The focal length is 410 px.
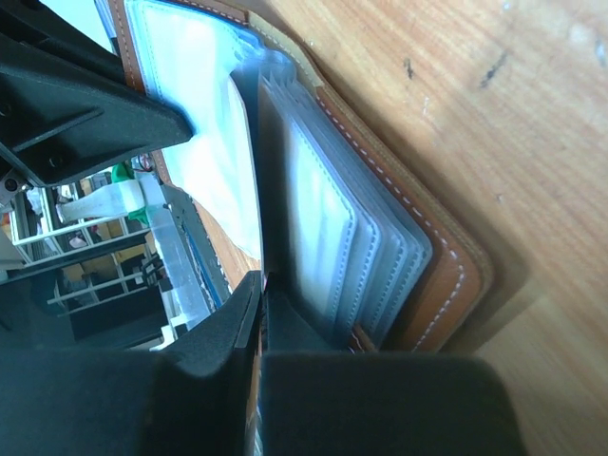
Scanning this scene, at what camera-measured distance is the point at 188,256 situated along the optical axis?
0.437 m

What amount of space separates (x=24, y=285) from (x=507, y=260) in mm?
5523

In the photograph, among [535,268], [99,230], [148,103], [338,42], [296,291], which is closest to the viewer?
[535,268]

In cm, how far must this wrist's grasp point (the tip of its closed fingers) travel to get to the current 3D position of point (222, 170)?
4.5

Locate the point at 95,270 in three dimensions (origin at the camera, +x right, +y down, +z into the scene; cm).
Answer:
(-252.3, 51.1, 477.7)

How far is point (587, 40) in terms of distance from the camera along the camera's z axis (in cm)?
5.1

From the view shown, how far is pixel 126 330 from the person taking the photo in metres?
4.623

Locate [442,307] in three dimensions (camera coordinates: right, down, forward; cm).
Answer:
(2.7, 1.5, 8.1)

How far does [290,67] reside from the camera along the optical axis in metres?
0.108

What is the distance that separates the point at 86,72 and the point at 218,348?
13.5 cm

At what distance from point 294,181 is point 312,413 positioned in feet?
0.256

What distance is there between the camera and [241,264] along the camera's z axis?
0.242 m

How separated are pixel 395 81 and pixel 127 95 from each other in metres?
0.117

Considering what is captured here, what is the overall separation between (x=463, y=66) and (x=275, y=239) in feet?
0.252

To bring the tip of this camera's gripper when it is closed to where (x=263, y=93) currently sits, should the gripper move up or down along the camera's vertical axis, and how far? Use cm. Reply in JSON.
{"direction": "up", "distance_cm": 5.5}

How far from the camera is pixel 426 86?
0.076m

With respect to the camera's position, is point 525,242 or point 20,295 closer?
point 525,242

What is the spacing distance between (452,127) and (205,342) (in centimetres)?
6.2

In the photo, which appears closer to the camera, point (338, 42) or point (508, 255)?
point (508, 255)

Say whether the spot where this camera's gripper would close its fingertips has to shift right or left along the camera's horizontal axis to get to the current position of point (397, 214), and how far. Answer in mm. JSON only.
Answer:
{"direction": "right", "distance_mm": 33}

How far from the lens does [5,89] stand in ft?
0.527

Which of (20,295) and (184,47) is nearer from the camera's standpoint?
(184,47)

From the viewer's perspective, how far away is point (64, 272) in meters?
4.627

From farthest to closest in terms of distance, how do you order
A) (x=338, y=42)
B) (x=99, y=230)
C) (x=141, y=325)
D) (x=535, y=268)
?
(x=141, y=325), (x=99, y=230), (x=338, y=42), (x=535, y=268)

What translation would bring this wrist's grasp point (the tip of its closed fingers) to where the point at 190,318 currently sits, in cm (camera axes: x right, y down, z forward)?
(-16.6, 12.6, 49.2)

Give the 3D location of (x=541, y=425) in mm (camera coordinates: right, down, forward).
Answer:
(42, 35, 75)

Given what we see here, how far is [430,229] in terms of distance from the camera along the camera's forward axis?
77 mm
